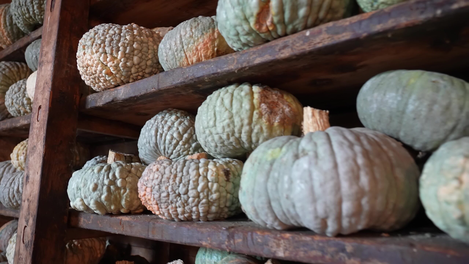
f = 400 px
1. Of the squash at (330,182) and pixel (183,124), which lies nearer to the camera?
the squash at (330,182)
2. Now find how far pixel (53,191) is from the pumpkin stem at (122,157).
223 mm
3. Need depth of the ribbed pumpkin at (245,118) from the camera.
904 mm
4. What distance separates the pumpkin stem at (122,157) from the camera?
1241 mm
